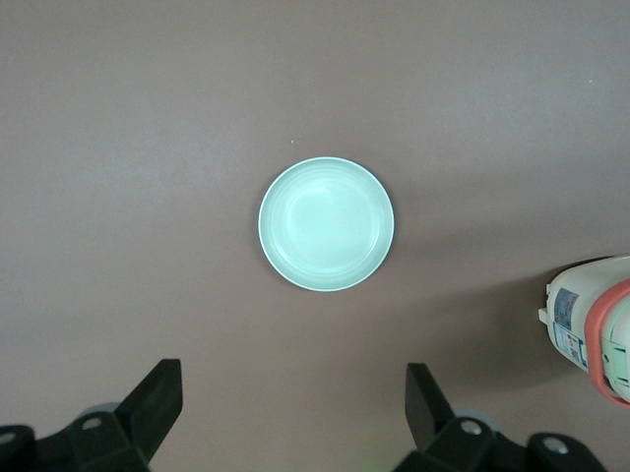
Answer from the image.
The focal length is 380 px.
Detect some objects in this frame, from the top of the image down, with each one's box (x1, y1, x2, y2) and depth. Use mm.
- light turquoise plate: [259, 157, 394, 291], 552 mm
- white plastic container: [538, 256, 630, 407], 450 mm

